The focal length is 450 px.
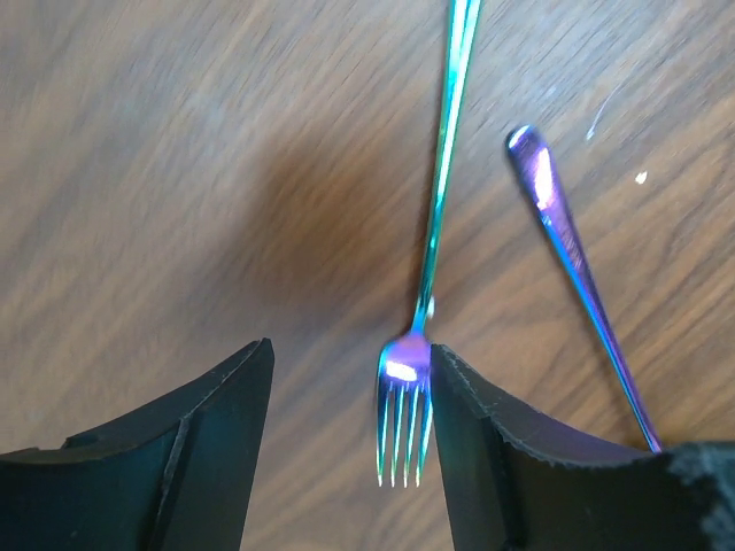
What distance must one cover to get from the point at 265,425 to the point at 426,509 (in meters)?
0.09

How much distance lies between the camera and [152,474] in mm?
66

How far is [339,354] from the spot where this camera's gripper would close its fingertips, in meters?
0.03

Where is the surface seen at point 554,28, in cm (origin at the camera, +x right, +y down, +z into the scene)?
(5.4, -7.6, 13.4)

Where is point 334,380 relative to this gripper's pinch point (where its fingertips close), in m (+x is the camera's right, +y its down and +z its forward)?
(-0.008, 0.016, 0.032)

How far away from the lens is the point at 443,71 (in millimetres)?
137

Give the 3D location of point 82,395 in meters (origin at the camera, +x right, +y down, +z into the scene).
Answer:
(-0.117, 0.046, 0.176)

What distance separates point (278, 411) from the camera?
185 millimetres

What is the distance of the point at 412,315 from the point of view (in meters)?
0.17

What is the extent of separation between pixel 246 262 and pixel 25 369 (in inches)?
3.88

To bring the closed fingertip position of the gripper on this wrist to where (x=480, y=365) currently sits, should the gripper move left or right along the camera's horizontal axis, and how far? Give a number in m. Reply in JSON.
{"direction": "right", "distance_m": 0.051}

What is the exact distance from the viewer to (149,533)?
0.07 metres

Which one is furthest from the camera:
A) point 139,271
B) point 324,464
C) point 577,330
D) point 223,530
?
point 324,464

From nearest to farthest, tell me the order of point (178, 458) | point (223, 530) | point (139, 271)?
1. point (178, 458)
2. point (223, 530)
3. point (139, 271)

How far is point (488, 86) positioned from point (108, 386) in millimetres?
178

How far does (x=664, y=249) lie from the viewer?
0.544ft

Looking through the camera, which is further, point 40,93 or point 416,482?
point 416,482

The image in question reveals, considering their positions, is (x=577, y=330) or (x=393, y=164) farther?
(x=577, y=330)

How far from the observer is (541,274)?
167 mm

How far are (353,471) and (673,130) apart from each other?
183mm

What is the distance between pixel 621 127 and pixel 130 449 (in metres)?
0.16

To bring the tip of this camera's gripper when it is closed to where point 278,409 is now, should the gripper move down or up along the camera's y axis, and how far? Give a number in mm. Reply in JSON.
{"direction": "down", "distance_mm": 29}

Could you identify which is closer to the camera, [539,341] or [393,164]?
[393,164]

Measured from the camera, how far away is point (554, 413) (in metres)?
0.19

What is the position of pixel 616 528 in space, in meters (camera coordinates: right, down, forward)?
(0.024, 0.025, 0.044)

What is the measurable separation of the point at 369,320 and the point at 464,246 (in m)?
0.04

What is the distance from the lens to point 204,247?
0.509ft
